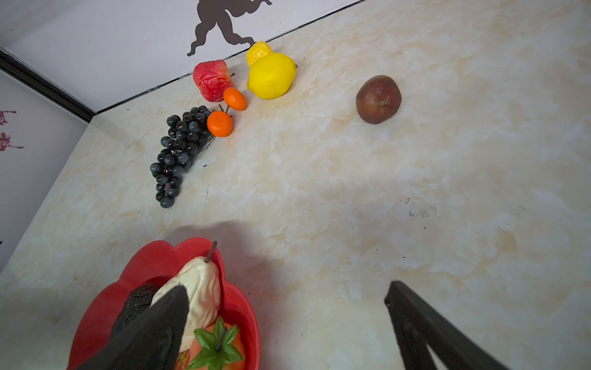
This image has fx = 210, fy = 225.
Question: From the camera's angle, does the dark fruit seen at (378, 99) head right if it's pushed away from the lemon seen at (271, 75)? Answer in JSON.
Answer: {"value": "yes"}

Question: To help a person at the camera spot the dark fruit seen at (378, 99), should I tell them it's right or left of the lemon? Answer in JSON.
Answer: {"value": "right"}

